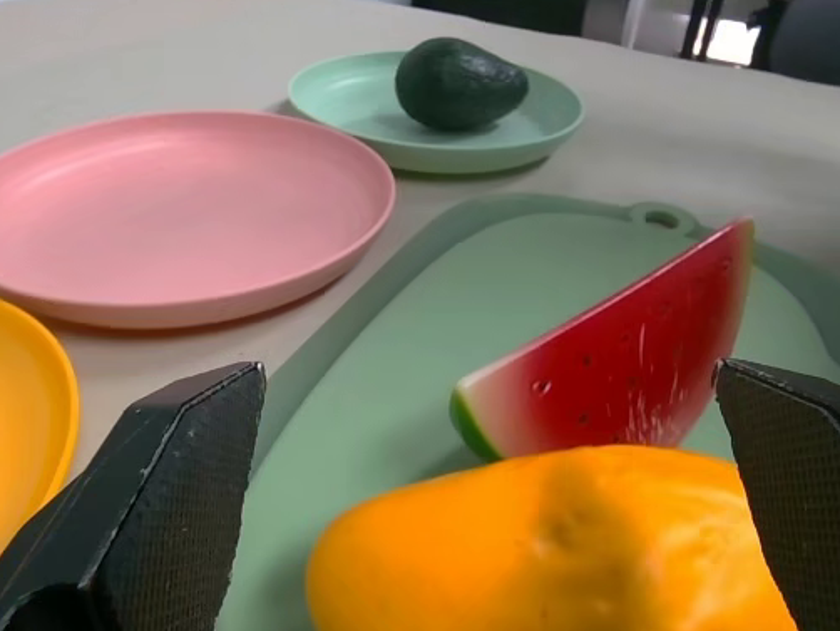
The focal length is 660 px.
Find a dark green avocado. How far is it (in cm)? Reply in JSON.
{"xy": [462, 84], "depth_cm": 38.9}
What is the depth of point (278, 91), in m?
0.464
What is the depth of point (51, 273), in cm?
26.3
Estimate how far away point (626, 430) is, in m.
0.175
